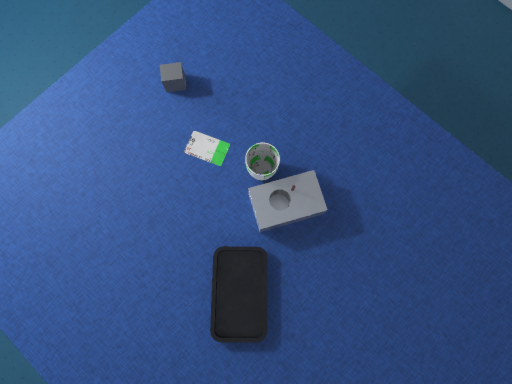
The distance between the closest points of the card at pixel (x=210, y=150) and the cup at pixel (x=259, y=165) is 2.3 inches.
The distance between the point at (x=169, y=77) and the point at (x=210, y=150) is 6.9 inches.
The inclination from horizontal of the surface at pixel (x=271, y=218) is 0 deg.
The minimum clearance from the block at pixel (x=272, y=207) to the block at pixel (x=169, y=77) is 10.8 inches.
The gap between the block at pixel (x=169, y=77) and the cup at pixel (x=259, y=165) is 8.5 inches.
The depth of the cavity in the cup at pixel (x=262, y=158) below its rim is 2.9 inches.
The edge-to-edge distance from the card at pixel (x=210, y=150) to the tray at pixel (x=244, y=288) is 6.7 inches.
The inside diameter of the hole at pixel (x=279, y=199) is 1.7 inches.
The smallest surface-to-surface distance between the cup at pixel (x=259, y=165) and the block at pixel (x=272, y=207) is 0.4 inches.
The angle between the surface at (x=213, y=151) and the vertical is 90 deg.
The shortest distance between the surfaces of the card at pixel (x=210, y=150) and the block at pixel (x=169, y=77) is 3.9 inches.
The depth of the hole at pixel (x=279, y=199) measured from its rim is 1.6 inches.
